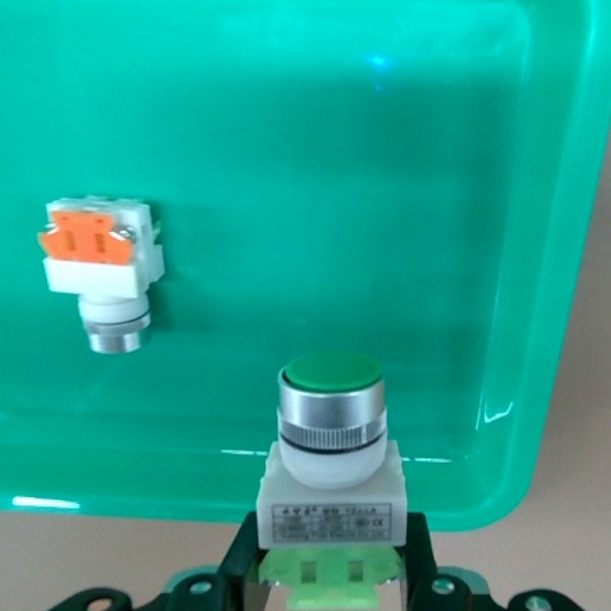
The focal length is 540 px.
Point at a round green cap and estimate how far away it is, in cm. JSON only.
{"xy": [325, 371], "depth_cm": 13.3}
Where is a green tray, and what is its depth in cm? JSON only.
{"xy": [368, 174], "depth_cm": 21.9}
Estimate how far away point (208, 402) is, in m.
0.278
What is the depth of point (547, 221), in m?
0.199
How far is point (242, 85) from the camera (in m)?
0.204
